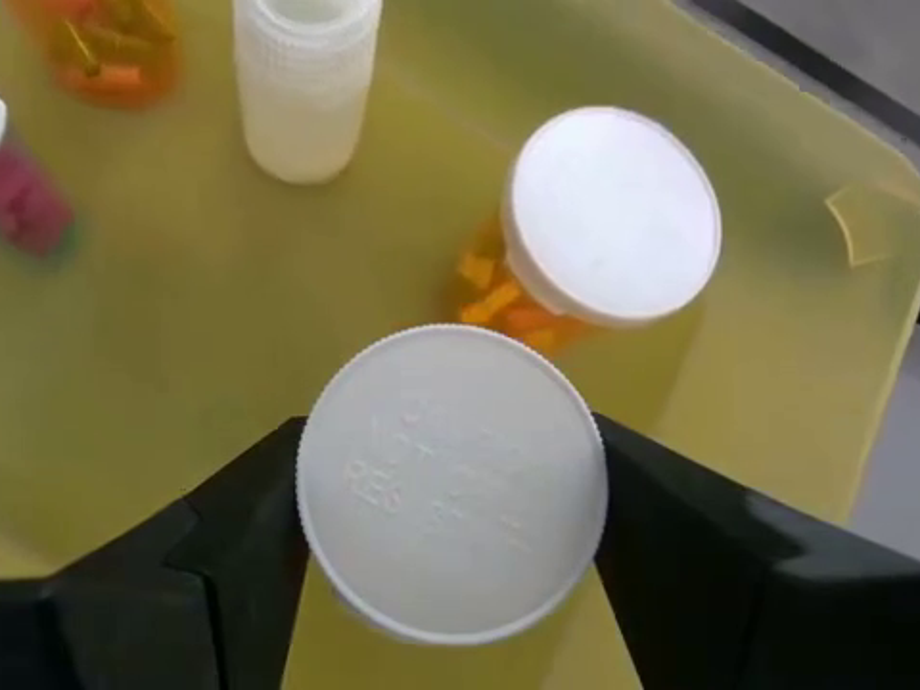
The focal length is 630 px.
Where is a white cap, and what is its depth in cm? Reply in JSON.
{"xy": [453, 487], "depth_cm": 8.9}
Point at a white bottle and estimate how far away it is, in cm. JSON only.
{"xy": [305, 39], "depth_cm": 12.5}
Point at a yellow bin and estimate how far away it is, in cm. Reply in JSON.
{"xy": [23, 395], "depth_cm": 15.7}
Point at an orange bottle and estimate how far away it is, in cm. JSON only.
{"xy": [108, 39], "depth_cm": 16.1}
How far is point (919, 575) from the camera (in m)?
0.046
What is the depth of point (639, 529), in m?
0.086
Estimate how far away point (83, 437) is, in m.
0.158
